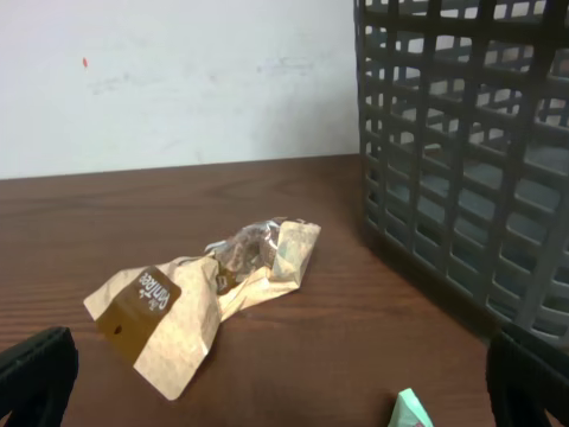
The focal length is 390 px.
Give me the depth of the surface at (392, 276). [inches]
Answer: The camera sees the surface at (392, 276) at a depth of 14.7 in.
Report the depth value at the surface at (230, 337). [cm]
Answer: From the lens, the surface at (230, 337) is about 31.1 cm away.
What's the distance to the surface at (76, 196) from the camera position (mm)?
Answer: The camera is separated from the surface at (76, 196) by 524 mm.
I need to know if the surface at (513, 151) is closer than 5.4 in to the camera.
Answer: no
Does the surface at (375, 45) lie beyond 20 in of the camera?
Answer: no
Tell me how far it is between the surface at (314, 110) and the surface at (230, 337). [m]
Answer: In the real scene, the surface at (314, 110) and the surface at (230, 337) are separated by 0.388 m, point to point.
